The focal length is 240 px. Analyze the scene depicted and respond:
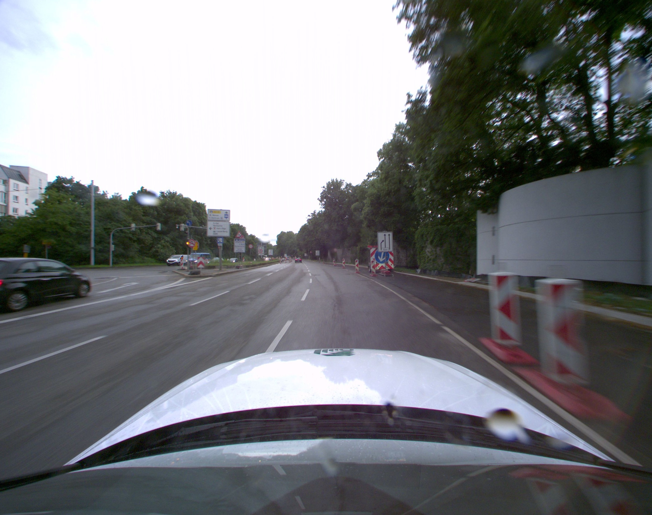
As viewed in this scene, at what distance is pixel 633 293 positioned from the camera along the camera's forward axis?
23.6 ft

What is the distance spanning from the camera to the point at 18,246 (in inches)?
1275

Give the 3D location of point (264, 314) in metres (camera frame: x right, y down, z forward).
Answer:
(-1.76, 1.54, 6.52)

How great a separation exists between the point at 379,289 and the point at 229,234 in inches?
720

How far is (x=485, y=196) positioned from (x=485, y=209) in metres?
0.64

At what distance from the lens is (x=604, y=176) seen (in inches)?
316

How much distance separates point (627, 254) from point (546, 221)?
7.45 ft

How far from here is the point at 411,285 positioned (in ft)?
39.1

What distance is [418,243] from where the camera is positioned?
2285 centimetres

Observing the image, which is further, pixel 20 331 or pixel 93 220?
pixel 93 220

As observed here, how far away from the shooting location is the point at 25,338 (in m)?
4.41

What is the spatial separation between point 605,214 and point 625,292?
253cm

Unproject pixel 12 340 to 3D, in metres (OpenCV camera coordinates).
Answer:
(-5.62, 1.48, 4.31)

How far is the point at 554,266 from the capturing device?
8.91m

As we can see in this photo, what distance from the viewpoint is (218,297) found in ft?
29.6

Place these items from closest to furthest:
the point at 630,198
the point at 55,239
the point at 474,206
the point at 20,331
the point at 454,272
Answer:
1. the point at 20,331
2. the point at 630,198
3. the point at 474,206
4. the point at 454,272
5. the point at 55,239

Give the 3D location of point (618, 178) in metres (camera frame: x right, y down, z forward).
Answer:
(9.30, -2.46, 7.88)

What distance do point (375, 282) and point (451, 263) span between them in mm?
9364

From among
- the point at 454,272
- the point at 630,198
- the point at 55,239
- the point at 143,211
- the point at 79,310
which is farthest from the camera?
the point at 143,211

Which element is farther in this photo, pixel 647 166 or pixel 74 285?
pixel 74 285

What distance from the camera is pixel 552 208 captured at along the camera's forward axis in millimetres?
8945

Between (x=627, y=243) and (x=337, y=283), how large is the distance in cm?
1117
